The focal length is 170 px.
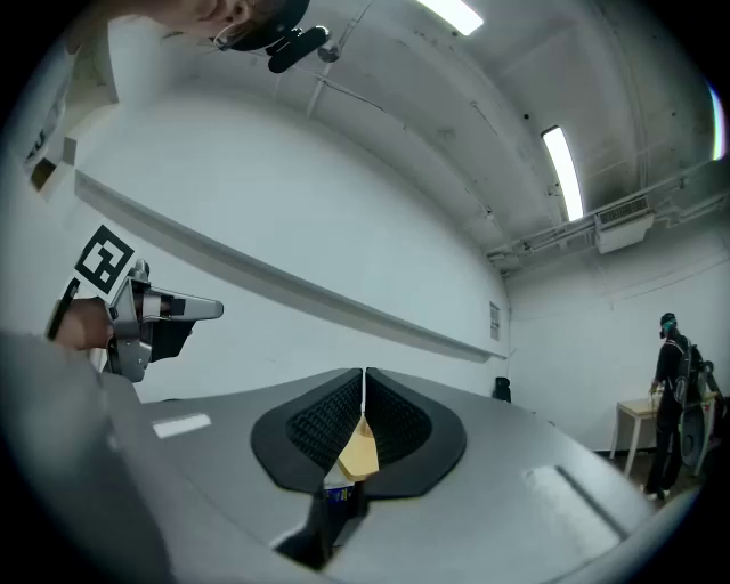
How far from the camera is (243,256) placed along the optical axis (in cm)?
84.3

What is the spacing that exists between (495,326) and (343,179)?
9.229 feet

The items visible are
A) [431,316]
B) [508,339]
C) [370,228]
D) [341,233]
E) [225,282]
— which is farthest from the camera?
[508,339]

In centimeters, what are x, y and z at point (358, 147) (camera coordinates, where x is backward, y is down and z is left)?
(-152.9, -146.8, 7.7)

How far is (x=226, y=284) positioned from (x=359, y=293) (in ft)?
2.72

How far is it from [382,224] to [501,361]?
2933mm

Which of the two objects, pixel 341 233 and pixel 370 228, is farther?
pixel 370 228

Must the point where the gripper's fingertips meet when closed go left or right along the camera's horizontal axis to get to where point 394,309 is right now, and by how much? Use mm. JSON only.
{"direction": "right", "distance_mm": 214}

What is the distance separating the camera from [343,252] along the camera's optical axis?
1.14 meters

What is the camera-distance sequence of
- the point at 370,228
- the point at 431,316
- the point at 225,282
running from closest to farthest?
the point at 225,282, the point at 370,228, the point at 431,316

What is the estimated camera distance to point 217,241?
74.4 cm

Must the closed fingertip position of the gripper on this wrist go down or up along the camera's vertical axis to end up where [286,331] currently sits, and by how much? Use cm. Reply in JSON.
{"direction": "down", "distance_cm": 22.3}

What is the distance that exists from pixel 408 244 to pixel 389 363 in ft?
3.43

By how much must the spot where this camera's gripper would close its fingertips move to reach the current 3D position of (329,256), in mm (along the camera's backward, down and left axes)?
(-969, -247, 229)

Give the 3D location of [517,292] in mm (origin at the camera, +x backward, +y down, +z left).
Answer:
(-2686, 120, -2915)

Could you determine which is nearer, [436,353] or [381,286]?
[381,286]

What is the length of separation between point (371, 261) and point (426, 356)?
3.500ft

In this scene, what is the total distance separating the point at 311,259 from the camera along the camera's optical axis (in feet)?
3.31

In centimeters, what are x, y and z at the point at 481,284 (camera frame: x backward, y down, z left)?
(-222.2, -2.6, -168.2)

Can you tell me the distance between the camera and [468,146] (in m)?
1.41

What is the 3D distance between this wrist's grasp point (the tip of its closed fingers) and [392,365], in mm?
1381

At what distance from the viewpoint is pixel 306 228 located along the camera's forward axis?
3.394 ft

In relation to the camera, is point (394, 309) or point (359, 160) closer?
point (394, 309)

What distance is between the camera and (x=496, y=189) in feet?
5.68

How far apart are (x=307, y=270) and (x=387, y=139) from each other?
62.97 inches

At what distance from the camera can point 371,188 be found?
4.740 ft

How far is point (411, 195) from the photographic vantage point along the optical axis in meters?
1.77
